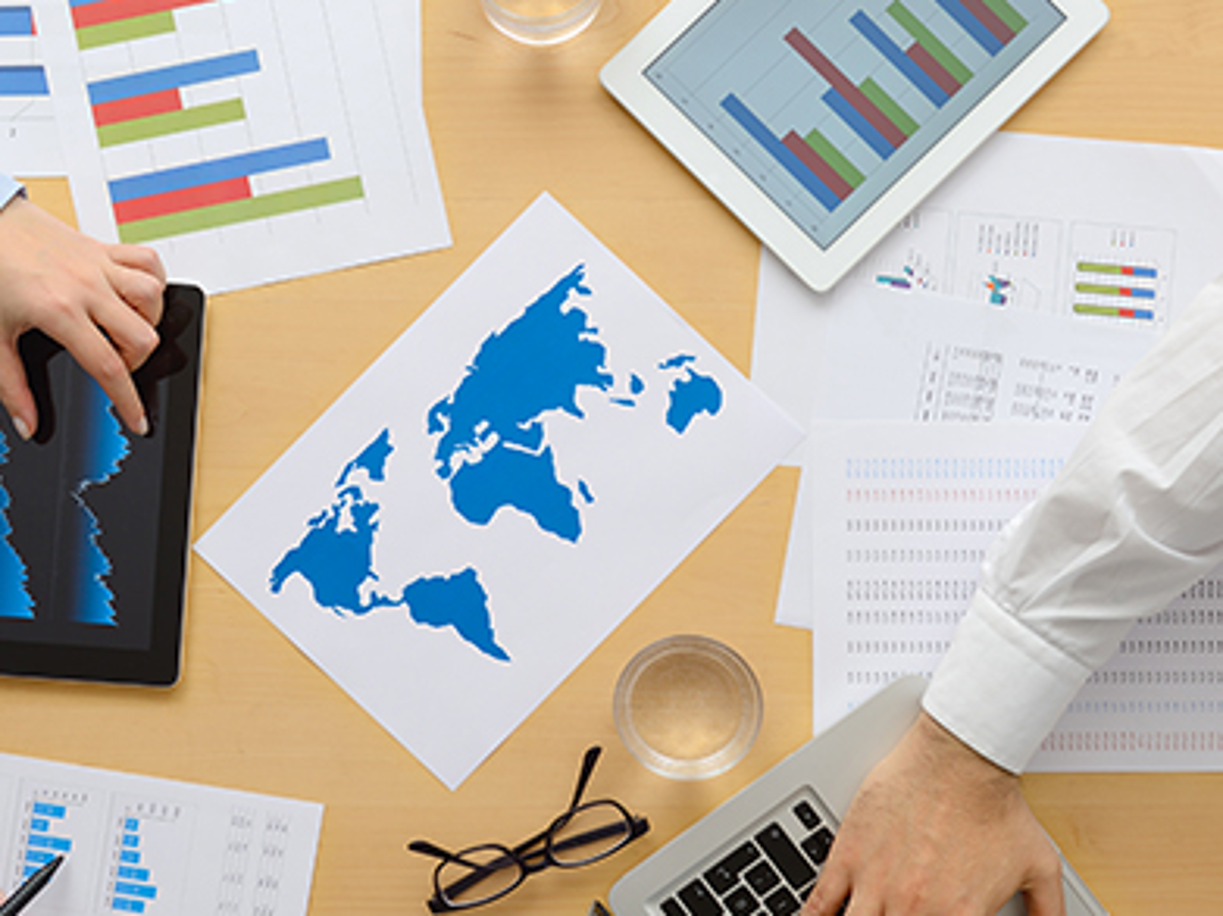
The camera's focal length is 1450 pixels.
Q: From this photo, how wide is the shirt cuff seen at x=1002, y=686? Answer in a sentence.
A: The span of the shirt cuff seen at x=1002, y=686 from edge to edge is 4.0 inches.
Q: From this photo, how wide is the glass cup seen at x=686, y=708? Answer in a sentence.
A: The span of the glass cup seen at x=686, y=708 from edge to edge is 3.4 inches.
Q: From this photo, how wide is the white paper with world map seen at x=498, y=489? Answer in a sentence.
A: The span of the white paper with world map seen at x=498, y=489 from edge to edge is 8.2 inches.
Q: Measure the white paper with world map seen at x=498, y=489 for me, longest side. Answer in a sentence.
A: End to end, the white paper with world map seen at x=498, y=489 spans about 11.6 inches.
